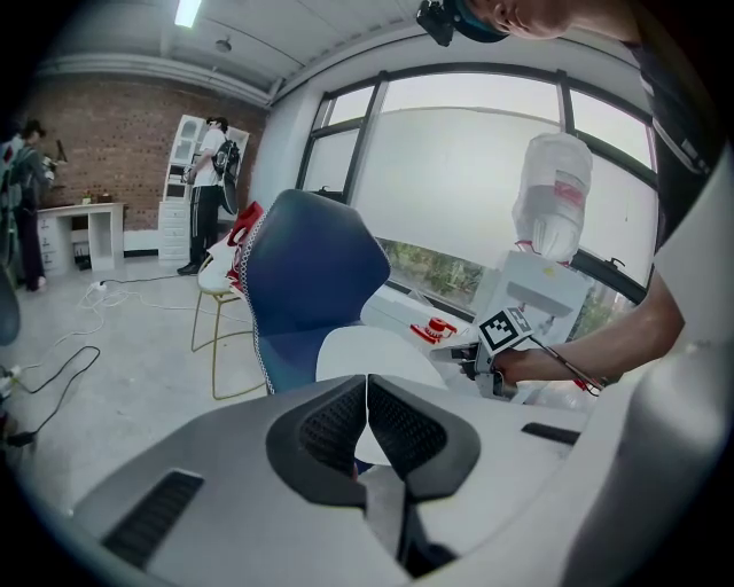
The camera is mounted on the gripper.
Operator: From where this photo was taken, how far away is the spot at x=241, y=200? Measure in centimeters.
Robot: 238.4 centimeters
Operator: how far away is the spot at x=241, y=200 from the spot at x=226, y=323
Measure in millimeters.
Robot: 2504 millimeters
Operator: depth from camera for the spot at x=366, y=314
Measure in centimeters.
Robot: 128.4 centimeters
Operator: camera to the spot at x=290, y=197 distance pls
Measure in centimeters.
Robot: 39.4 centimeters
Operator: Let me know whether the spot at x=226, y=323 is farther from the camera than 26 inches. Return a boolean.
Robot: True
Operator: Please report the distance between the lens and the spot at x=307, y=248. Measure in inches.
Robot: 16.7 inches
